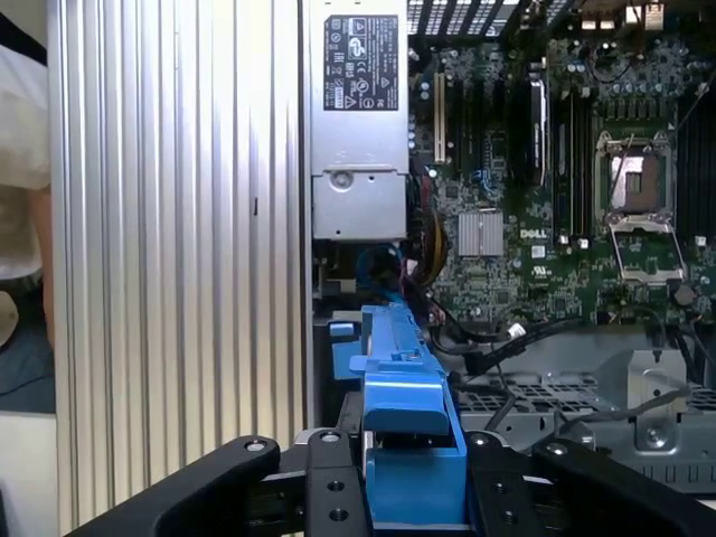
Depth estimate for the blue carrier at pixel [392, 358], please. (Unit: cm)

14.3

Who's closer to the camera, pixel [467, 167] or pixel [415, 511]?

pixel [415, 511]

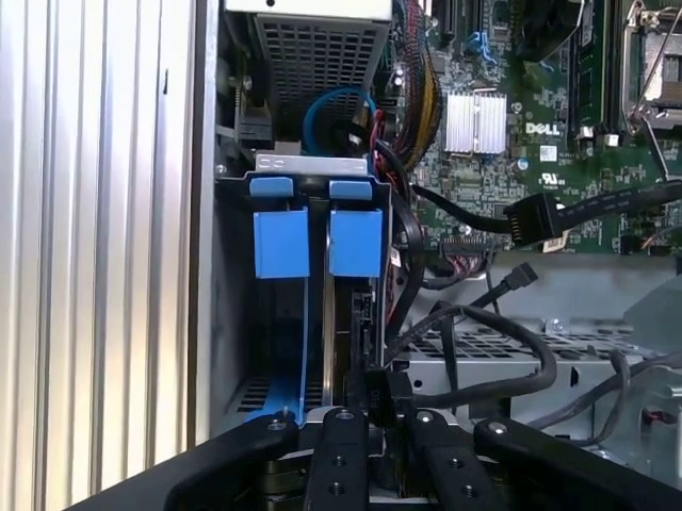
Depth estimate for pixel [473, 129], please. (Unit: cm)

29.9

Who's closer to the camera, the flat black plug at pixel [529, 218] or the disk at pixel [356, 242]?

flat black plug

